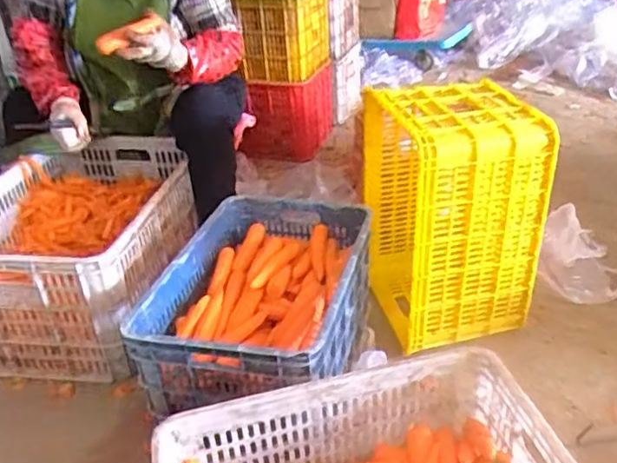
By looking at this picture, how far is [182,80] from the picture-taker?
1.590 meters

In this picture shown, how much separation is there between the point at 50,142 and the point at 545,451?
150.7 cm

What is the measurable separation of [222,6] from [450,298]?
37.62 inches

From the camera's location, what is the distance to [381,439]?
3.297ft

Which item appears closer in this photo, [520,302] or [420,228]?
[420,228]

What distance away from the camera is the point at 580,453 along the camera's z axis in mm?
1124

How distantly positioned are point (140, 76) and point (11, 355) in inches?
28.59

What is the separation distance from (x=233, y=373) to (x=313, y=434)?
0.198 meters

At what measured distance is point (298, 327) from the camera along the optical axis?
47.67 inches

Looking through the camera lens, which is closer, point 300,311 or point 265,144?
point 300,311

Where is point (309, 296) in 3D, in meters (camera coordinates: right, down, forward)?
(0.003, 0.134, 1.264)

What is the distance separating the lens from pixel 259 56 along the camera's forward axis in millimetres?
2133

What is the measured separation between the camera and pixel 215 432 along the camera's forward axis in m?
0.908

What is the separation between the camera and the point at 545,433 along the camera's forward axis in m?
0.816

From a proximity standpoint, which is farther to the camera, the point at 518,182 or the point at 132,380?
the point at 132,380

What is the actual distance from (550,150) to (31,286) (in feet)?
3.539

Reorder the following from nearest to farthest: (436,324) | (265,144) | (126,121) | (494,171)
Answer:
(494,171)
(436,324)
(126,121)
(265,144)

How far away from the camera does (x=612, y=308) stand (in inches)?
57.64

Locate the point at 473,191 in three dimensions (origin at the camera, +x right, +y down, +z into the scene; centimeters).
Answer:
(32.3, -7.8, 116.6)

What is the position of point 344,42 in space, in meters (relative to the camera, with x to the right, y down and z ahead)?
(0.148, -0.755, 2.433)

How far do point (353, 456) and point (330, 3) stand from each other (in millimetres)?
1788

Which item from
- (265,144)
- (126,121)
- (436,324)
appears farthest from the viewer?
(265,144)

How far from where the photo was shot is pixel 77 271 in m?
1.230
